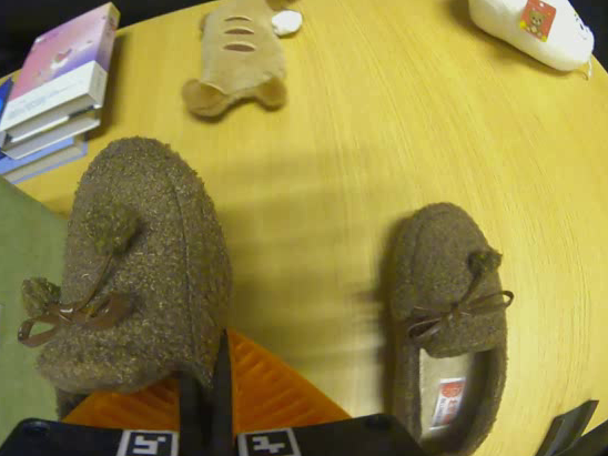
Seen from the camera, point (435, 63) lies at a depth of 38.7 cm.
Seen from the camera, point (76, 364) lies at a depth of 8.9 cm.
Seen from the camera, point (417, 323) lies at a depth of 21.7 cm.
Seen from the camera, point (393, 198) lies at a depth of 33.3 cm.
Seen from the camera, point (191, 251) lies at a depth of 12.3 cm.
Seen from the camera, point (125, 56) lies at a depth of 49.7 cm.
